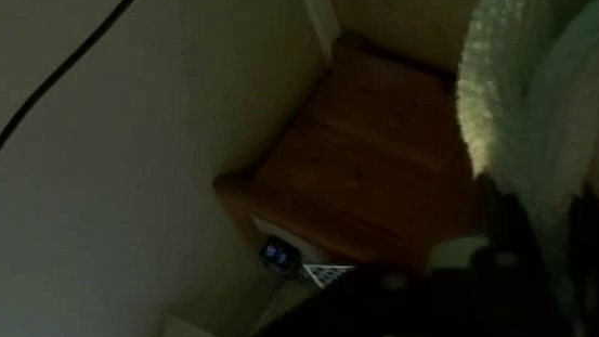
What is the direct line distance between the spot at pixel [362, 107] and the spot at pixel [439, 151], in feet? No need to be exact.
Answer:
about 1 ft
How long would a straight line from the spot at pixel [131, 163] to the spot at pixel [424, 63] be, in feet? No need to be exact.
Answer:
about 3 ft
what is distance between the spot at pixel [303, 230] and the spot at pixel [215, 235]
Report lengths in feet. No need to be exact.
Answer:
about 1 ft
quick q: the spot at pixel [237, 293] under 6.1 ft from the cam? Answer yes or no.
Answer:
no
How far off is the spot at pixel [303, 230] from whoever took this picture, in feet? No need to be exact.
Answer:
about 7 ft
What depth would a depth sensor at the camera report for the spot at pixel [131, 163], in feet? No need to be exact.
Answer:
about 7 ft
i need the depth for the spot at pixel [439, 151]
Report lengths in feet. No need to be exact.
Answer:
about 7 ft
Less than 10 ft from the camera: is that where the spot at pixel [424, 63] is? Answer yes or no.
Answer:
yes
